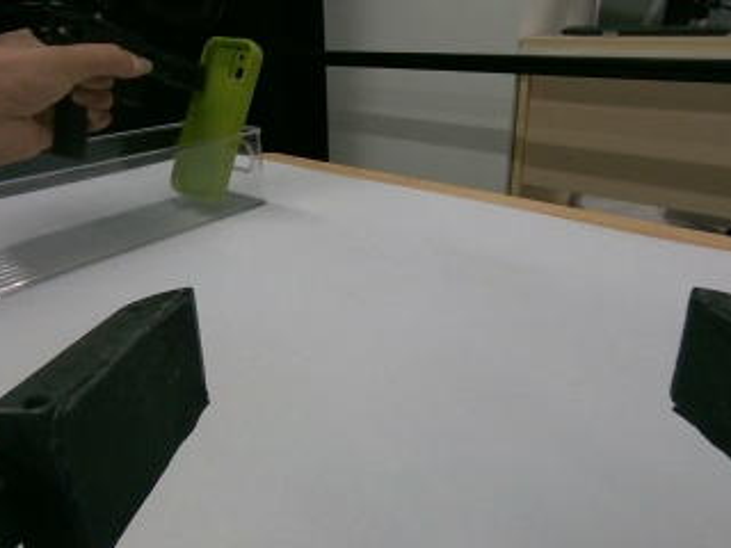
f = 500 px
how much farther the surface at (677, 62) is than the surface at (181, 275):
548 millimetres
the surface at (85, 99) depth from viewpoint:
398 millimetres
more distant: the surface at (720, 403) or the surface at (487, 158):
the surface at (487, 158)
